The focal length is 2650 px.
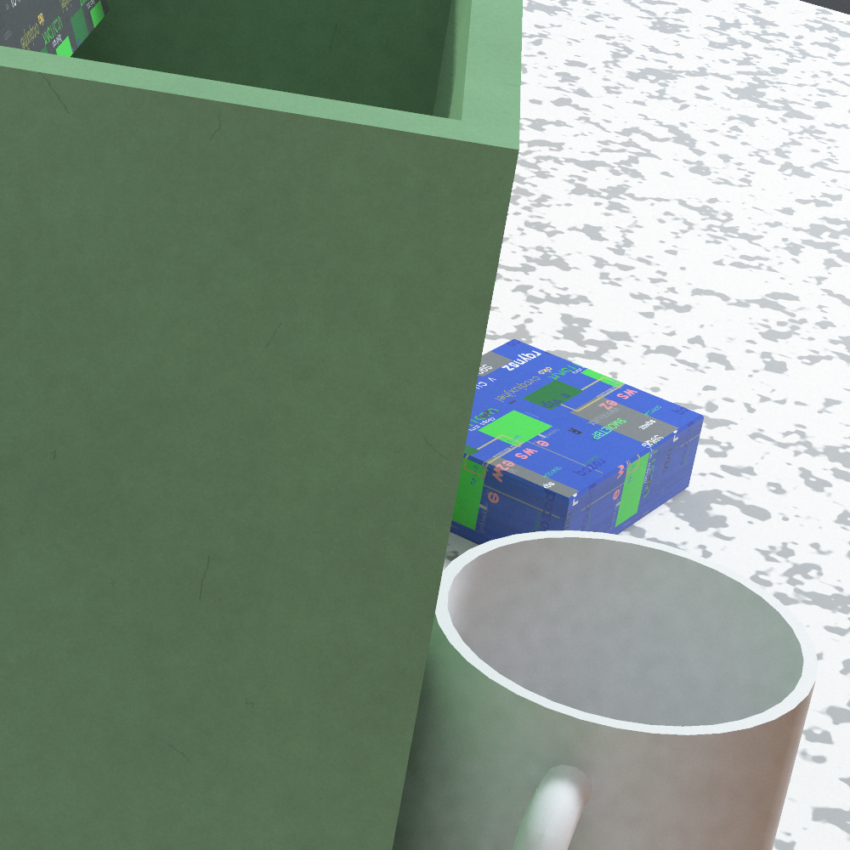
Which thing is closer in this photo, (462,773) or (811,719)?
(462,773)

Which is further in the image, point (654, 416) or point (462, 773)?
point (654, 416)

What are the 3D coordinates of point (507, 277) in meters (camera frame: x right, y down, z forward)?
(0.029, -0.052, 0.933)

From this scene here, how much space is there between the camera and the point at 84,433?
1.376ft

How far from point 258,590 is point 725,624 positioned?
0.591 feet

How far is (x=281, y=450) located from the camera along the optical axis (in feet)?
1.376

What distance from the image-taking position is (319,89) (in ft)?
2.291

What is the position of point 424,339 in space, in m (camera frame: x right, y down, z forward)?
(0.000, -0.013, 0.410)

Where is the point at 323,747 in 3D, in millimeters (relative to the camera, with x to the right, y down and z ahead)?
(-17, 54, 443)

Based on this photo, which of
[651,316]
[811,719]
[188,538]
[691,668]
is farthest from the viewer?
[651,316]

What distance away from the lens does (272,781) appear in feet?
1.464

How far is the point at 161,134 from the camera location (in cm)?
39.7

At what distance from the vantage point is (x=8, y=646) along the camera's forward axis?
43.7 cm

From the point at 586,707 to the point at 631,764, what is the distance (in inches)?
3.38

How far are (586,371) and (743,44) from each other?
46.4 centimetres

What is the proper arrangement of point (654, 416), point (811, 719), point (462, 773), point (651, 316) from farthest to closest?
1. point (651, 316)
2. point (654, 416)
3. point (811, 719)
4. point (462, 773)

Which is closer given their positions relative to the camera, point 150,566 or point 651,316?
point 150,566

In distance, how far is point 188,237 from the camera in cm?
40.4

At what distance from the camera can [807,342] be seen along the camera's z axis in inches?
36.34

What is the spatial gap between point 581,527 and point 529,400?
0.180 feet

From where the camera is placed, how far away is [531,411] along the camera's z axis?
0.776 metres

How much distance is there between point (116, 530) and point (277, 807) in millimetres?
58
